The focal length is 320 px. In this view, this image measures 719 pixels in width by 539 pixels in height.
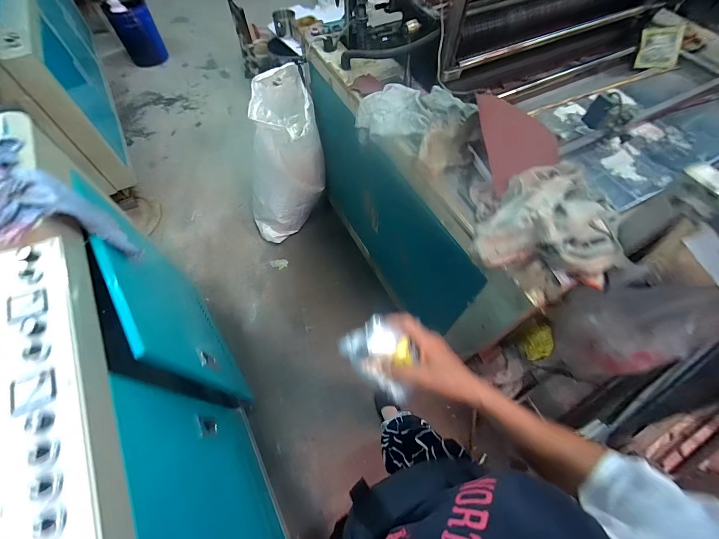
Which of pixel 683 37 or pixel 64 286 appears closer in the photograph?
pixel 64 286

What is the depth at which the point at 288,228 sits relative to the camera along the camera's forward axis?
1673 mm

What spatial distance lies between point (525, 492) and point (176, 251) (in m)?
1.819

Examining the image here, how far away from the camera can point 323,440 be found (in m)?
1.286

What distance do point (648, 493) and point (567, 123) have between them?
3.077 ft

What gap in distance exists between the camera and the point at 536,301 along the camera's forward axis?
598 mm

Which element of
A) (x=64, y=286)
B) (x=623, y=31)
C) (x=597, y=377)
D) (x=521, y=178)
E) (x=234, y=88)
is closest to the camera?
(x=64, y=286)

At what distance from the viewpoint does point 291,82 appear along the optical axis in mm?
1225

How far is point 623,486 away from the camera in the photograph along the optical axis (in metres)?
0.318

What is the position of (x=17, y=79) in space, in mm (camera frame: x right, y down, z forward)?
(-1244, -692, 1150)

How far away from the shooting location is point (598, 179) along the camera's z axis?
0.788 metres

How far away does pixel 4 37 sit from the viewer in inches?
44.00

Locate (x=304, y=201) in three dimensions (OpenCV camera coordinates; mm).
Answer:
(-272, -338, 1570)

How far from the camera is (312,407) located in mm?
1351

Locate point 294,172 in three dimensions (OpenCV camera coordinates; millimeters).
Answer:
(-284, -426, 1392)

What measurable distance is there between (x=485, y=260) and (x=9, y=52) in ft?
5.569

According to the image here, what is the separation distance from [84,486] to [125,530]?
7.6cm

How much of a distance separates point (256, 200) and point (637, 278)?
1.484 meters

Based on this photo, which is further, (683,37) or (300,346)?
(300,346)

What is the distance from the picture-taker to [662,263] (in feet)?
1.781

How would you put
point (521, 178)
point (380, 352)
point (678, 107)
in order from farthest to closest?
point (678, 107)
point (521, 178)
point (380, 352)

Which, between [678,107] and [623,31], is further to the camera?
[623,31]

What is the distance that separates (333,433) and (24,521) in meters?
1.057
